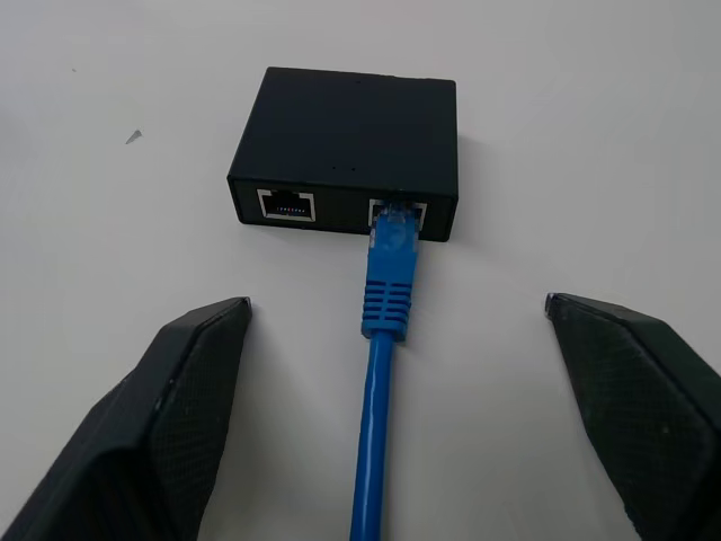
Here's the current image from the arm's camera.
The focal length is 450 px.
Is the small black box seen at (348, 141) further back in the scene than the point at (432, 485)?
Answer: yes
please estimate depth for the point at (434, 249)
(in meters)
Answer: 0.116 m
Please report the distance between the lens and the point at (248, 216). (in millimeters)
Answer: 118 mm
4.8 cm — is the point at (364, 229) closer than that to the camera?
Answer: no
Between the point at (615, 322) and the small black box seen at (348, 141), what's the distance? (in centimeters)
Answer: 7.3 cm
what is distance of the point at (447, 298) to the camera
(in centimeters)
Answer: 10.8 cm
